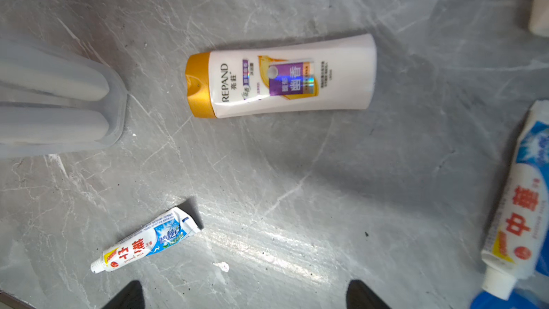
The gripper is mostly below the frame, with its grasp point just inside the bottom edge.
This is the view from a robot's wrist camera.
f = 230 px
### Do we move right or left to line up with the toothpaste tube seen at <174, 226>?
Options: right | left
left

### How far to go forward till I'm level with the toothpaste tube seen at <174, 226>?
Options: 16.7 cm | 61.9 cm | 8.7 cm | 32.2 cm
8.7 cm

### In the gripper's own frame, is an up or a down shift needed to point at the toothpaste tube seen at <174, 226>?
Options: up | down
down

